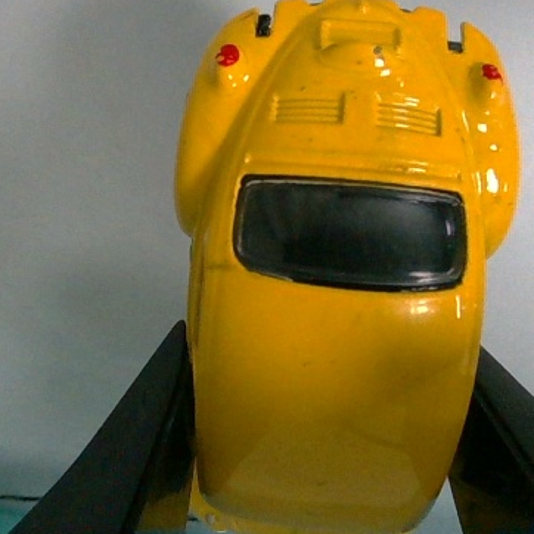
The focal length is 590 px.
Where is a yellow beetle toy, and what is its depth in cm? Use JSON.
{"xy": [347, 267], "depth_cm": 6.9}
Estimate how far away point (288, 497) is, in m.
0.077
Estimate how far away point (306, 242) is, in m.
0.069
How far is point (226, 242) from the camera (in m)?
0.071
